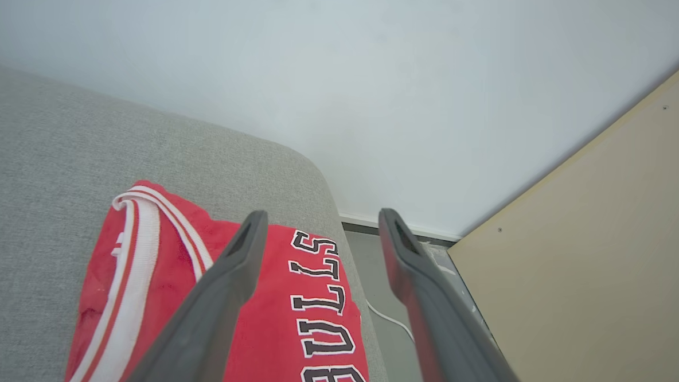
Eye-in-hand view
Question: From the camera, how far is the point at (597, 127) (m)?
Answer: The point at (597, 127) is at a depth of 0.723 m.

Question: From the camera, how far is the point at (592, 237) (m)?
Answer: The point at (592, 237) is at a depth of 0.708 m.

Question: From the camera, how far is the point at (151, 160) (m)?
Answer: The point at (151, 160) is at a depth of 0.255 m.

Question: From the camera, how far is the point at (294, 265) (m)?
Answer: The point at (294, 265) is at a depth of 0.234 m.

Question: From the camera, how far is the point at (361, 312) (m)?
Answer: The point at (361, 312) is at a depth of 0.261 m.

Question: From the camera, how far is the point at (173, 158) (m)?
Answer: The point at (173, 158) is at a depth of 0.273 m.

